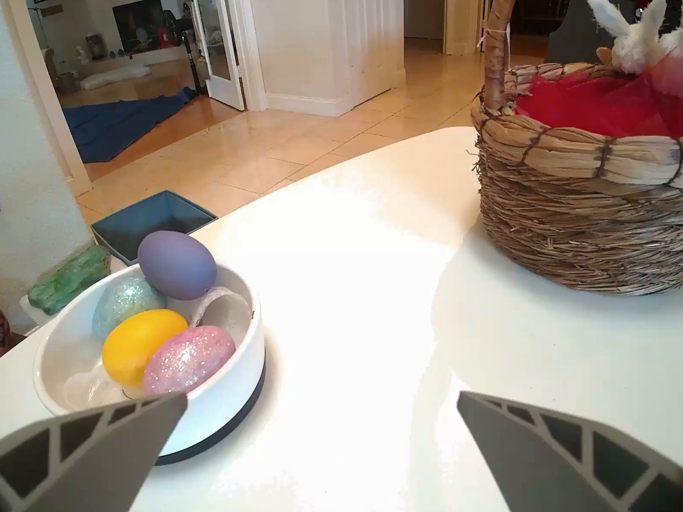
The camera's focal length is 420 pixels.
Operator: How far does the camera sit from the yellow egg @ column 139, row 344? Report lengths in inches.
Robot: 9.1 in
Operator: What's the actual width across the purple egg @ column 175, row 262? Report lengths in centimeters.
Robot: 5.3 cm
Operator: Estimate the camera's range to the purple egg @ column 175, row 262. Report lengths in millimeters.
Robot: 251 mm
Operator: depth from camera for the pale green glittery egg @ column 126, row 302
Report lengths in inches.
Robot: 10.2 in
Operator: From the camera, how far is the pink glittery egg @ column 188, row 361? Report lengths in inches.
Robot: 8.5 in
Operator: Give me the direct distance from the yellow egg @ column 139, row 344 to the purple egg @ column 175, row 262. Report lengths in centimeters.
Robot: 5.3 cm
